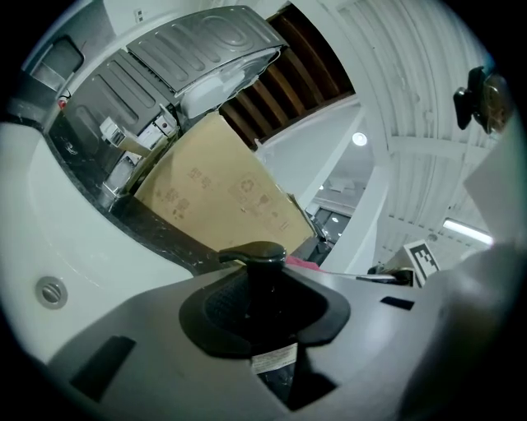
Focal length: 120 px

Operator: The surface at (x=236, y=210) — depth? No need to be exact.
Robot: Approximately 12 inches.
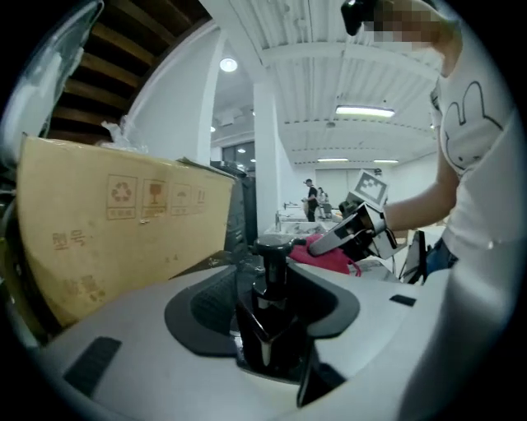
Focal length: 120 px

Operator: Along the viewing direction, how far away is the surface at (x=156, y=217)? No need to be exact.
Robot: Approximately 8 inches.
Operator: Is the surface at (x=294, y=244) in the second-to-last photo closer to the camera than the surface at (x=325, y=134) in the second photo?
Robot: Yep.
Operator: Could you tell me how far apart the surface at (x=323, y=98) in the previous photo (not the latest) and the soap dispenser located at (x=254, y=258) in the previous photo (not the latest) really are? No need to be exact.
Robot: Approximately 76 inches.
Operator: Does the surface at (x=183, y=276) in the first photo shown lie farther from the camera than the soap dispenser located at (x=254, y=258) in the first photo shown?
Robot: Yep.
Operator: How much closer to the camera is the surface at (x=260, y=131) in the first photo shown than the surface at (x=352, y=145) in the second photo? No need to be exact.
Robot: 73 inches.
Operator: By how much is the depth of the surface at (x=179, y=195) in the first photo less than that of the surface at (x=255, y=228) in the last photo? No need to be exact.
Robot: 47 inches.
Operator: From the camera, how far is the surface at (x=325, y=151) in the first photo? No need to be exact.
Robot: Approximately 34 inches.
